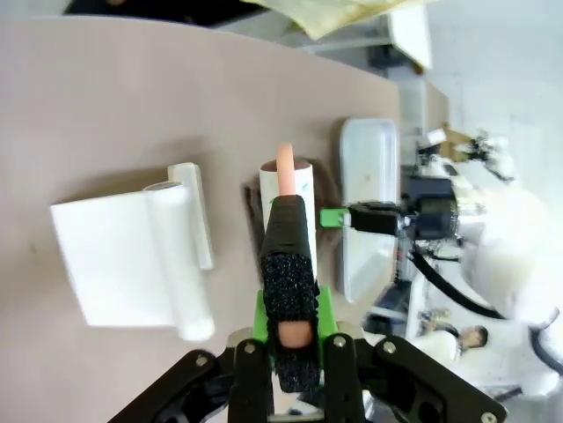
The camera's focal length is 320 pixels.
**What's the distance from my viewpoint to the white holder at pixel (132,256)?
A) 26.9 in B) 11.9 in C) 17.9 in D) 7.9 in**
D)

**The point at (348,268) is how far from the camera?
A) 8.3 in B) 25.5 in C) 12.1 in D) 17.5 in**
B)

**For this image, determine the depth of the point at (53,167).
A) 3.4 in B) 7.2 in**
B)

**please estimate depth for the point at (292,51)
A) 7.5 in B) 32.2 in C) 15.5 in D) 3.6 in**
C)

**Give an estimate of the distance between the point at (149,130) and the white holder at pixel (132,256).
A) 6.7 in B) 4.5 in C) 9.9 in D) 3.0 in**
B)

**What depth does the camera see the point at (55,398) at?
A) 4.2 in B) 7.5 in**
B)

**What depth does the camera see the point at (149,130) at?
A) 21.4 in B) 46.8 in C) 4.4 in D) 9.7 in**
D)

